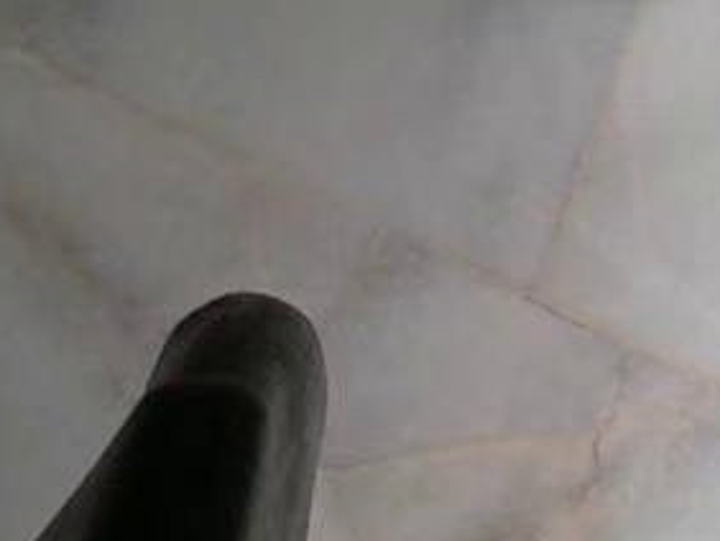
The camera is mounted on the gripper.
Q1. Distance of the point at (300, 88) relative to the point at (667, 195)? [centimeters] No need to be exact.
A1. About 25 cm.

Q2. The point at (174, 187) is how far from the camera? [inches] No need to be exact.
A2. It's about 26 in away.

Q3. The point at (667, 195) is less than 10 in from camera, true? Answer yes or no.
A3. No.

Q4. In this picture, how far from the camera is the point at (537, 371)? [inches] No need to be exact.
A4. That's 26 in.

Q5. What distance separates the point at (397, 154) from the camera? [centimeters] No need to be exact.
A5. It's 68 cm away.

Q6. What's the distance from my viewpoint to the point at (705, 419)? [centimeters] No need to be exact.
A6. 66 cm, roughly.

